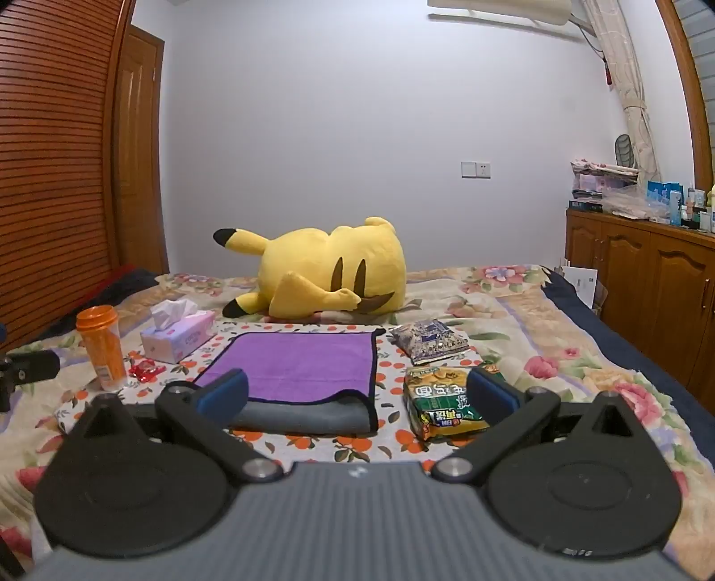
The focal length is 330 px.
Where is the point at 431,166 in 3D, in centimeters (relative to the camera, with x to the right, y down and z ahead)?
(40.5, -71.0, 172.9)

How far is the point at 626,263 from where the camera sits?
1.125 m

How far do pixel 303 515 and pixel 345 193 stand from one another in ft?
6.148

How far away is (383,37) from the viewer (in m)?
1.521

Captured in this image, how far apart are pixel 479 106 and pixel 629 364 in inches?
64.91

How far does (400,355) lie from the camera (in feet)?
1.943

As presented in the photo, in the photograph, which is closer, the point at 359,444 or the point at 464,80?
the point at 359,444

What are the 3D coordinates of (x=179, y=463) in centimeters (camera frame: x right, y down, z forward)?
(-3.5, 3.3, 5.2)

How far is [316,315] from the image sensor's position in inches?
32.62

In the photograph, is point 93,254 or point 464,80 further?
point 464,80

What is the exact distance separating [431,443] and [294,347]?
351 mm

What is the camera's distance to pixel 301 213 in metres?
1.873

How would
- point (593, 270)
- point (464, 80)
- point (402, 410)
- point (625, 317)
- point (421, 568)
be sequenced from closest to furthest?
1. point (421, 568)
2. point (402, 410)
3. point (625, 317)
4. point (593, 270)
5. point (464, 80)

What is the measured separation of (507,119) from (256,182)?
1.536 m

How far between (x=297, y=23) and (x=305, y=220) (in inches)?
51.40

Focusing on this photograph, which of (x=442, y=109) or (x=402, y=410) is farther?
(x=442, y=109)

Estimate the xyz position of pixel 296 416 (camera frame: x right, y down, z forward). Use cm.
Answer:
(-7.9, 15.5, 39.4)

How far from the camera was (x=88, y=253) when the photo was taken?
0.823 metres

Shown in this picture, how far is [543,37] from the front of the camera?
1374 mm

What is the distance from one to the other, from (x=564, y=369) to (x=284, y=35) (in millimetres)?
2188

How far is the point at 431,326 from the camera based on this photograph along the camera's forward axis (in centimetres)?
63.2

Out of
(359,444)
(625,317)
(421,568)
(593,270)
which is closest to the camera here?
(421,568)

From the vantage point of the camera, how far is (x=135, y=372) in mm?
496
